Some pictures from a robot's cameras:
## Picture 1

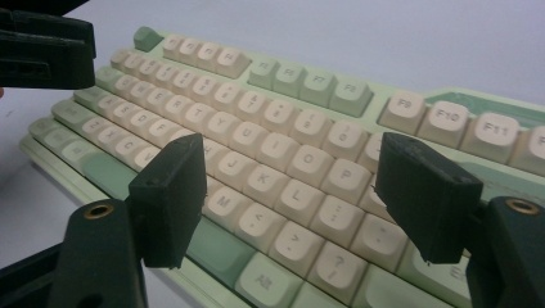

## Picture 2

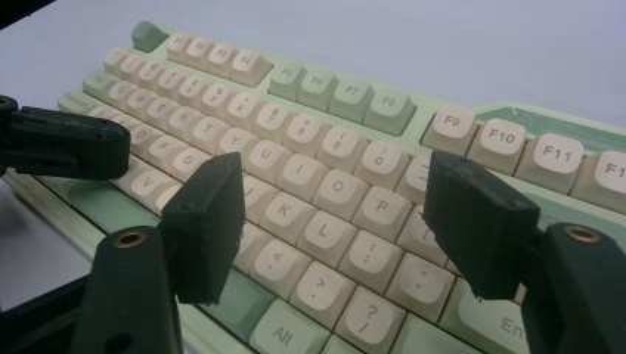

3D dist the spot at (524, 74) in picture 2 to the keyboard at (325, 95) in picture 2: 13 centimeters.
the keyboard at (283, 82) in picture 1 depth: 16 centimeters.
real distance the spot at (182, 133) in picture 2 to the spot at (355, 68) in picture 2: 12 centimeters.
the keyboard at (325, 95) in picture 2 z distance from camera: 15 centimeters.
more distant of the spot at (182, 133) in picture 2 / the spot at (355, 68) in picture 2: The spot at (355, 68) in picture 2.
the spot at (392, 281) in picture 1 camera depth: 10 centimeters.
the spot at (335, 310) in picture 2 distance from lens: 10 centimeters.
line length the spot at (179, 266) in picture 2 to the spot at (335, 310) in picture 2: 6 centimeters.
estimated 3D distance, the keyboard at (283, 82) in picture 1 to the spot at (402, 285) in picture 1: 12 centimeters.
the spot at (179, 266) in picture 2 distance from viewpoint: 7 centimeters.
